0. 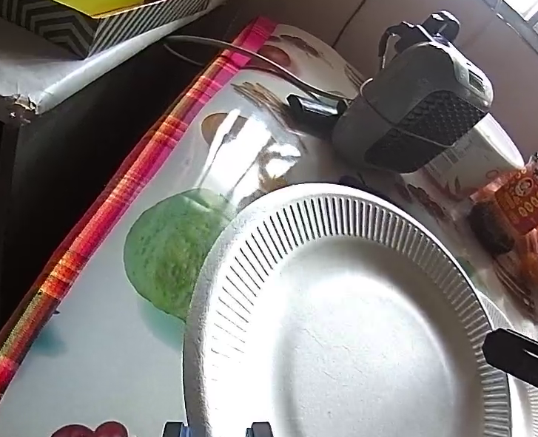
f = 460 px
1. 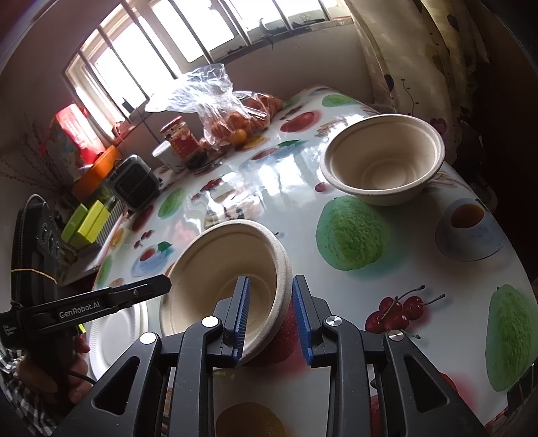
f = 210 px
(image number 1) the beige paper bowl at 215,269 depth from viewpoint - 199 millimeters
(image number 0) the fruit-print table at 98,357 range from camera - 174 millimeters
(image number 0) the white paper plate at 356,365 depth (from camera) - 172 millimeters
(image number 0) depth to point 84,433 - 150 millimeters
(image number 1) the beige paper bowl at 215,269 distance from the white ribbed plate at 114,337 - 236 millimeters
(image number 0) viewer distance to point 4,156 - 317 millimeters
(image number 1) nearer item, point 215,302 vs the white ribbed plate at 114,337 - point 215,302
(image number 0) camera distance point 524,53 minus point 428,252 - 376 millimeters
